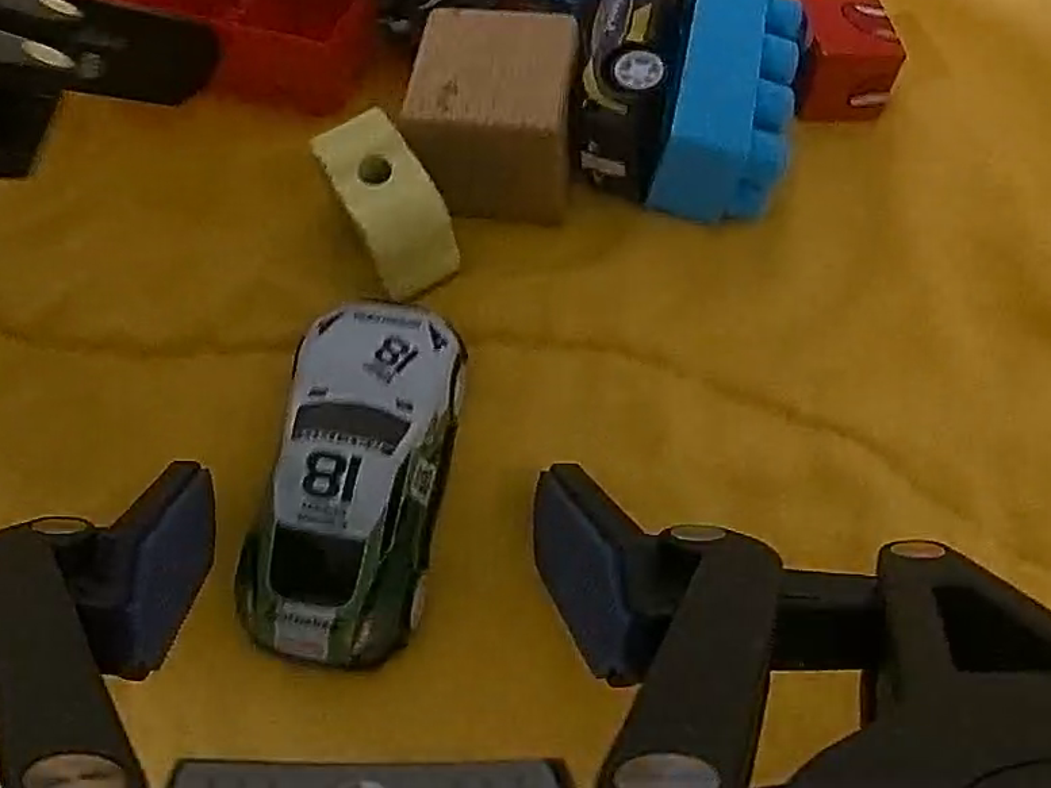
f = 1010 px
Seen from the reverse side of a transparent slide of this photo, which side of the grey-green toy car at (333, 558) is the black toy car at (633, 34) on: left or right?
Left.

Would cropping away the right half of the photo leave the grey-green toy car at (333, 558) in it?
Yes.

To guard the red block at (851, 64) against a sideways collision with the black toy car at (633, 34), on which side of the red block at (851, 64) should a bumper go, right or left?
Left.

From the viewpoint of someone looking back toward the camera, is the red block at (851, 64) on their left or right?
Left.

